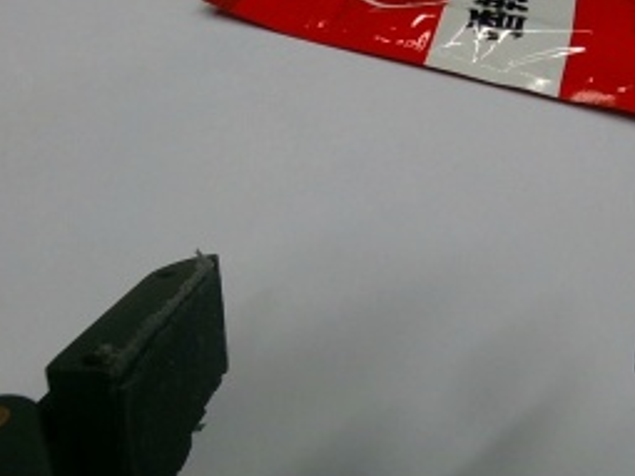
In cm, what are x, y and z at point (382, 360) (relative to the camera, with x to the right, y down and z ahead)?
(1.8, 3.4, 14.8)

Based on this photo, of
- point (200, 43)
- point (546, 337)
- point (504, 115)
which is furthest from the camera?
point (200, 43)

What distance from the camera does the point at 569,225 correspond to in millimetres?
179

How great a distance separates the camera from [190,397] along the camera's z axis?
0.09 metres

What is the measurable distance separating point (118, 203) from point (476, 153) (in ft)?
0.42

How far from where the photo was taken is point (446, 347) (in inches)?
5.92

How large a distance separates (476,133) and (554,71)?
5.1 centimetres

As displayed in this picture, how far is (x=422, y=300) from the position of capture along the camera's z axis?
0.525 ft

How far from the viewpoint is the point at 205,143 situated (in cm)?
20.1

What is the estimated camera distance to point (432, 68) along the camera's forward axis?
0.766ft

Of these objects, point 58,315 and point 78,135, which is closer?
point 58,315

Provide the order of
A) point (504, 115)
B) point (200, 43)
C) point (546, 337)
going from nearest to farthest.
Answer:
1. point (546, 337)
2. point (504, 115)
3. point (200, 43)

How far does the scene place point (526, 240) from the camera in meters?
0.17

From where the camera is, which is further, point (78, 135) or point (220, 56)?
point (220, 56)

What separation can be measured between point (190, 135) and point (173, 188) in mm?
26

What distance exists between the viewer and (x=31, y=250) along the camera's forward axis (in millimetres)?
171

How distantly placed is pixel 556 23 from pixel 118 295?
21.3 centimetres

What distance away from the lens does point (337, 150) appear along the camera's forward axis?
0.657ft

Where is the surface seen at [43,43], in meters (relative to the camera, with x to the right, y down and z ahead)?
(-0.110, -0.079, 0.237)

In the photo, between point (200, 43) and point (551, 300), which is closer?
point (551, 300)

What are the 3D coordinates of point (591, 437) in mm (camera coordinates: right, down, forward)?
(72, 53, 133)

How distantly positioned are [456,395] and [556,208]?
0.08m
